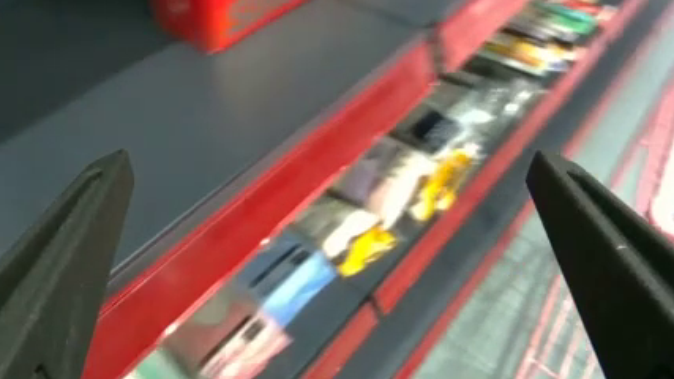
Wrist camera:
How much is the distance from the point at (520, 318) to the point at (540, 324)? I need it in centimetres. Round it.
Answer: They're about 12 centimetres apart.
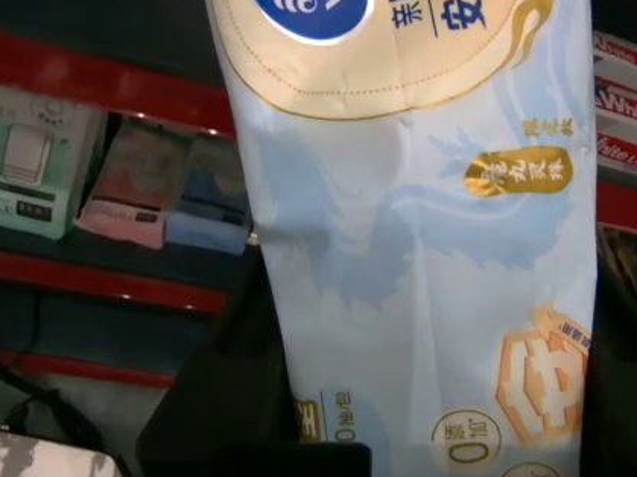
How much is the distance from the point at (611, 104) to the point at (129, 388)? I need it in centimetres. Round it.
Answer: They're about 106 centimetres apart.
